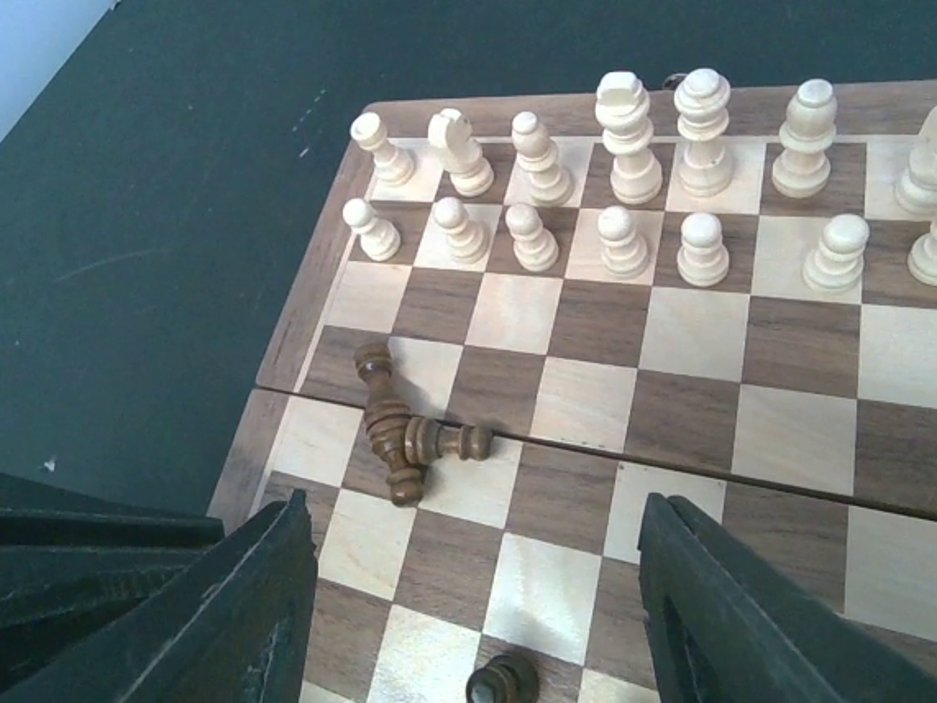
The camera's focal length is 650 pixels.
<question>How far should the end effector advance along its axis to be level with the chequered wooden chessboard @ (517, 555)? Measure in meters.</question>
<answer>0.071 m</answer>
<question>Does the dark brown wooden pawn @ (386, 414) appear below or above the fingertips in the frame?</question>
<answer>above</answer>
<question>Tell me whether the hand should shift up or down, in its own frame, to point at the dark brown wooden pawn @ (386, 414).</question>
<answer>down</answer>
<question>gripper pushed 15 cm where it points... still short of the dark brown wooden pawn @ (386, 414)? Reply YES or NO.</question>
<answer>NO</answer>
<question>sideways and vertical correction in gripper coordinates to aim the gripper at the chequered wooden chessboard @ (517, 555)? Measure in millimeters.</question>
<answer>right: 14 mm; down: 79 mm</answer>
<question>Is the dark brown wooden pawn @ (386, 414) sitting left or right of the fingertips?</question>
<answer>left</answer>
